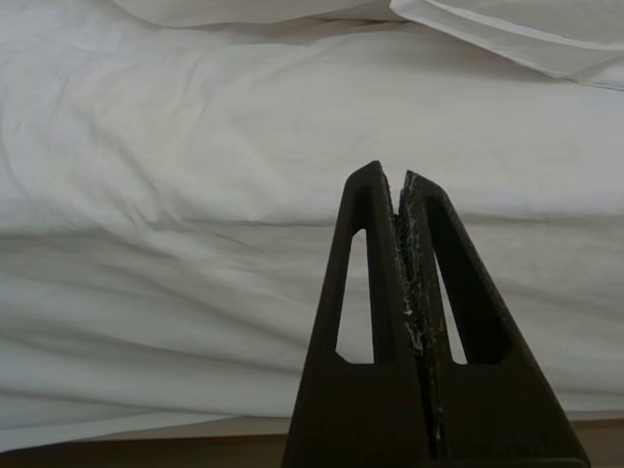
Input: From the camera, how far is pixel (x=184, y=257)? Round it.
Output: 39 centimeters.
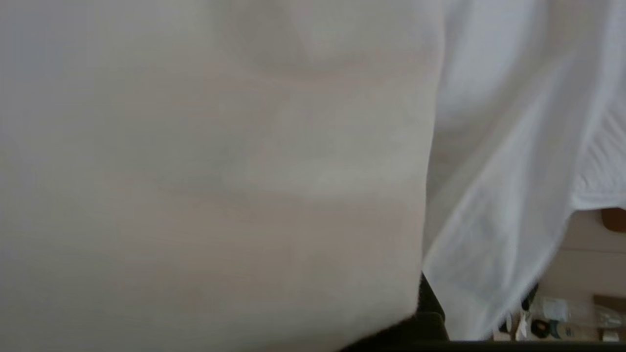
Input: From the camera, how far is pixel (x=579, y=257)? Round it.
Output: 114 centimeters.
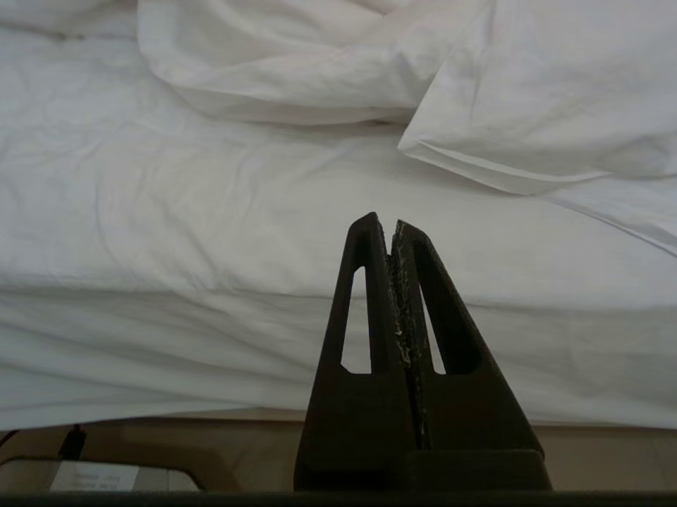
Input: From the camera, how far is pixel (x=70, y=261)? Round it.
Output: 41 centimeters.
